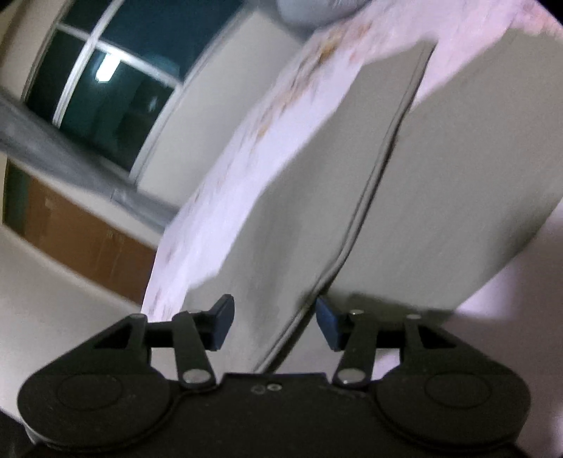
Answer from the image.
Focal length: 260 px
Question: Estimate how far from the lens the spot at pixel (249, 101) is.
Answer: roughly 1.58 meters

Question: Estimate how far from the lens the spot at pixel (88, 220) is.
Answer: roughly 1.82 meters

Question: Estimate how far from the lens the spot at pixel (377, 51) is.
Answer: roughly 0.33 meters

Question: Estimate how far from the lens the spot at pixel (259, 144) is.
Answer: roughly 0.63 meters

